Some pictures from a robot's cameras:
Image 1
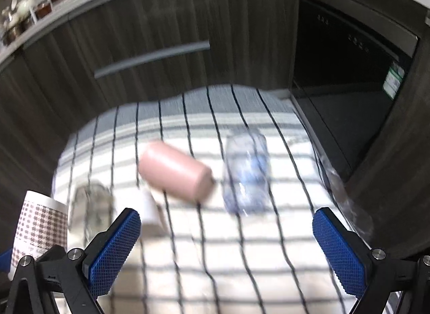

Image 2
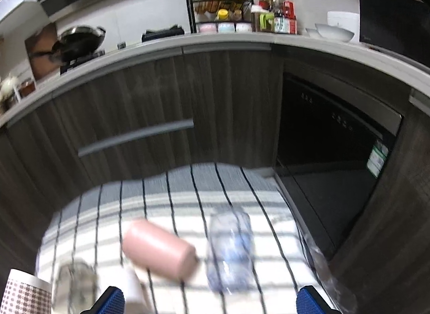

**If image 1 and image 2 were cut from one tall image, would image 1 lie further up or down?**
Down

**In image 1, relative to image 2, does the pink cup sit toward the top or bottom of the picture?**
Top

